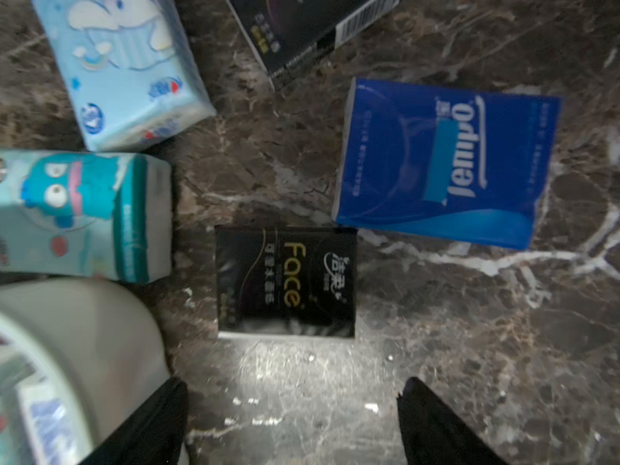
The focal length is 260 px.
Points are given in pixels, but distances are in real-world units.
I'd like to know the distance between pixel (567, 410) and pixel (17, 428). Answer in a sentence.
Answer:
The vector from pixel (567, 410) to pixel (17, 428) has a length of 244 millimetres.
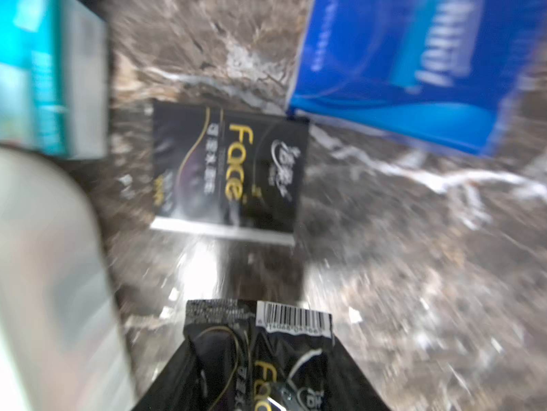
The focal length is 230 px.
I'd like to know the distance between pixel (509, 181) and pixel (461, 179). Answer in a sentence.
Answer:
The vector from pixel (509, 181) to pixel (461, 179) has a length of 23 millimetres.
